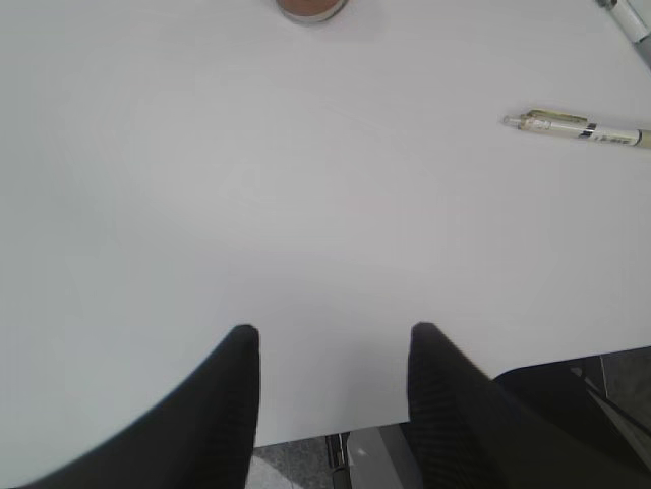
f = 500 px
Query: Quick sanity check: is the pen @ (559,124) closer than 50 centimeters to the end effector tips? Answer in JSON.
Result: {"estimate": true}
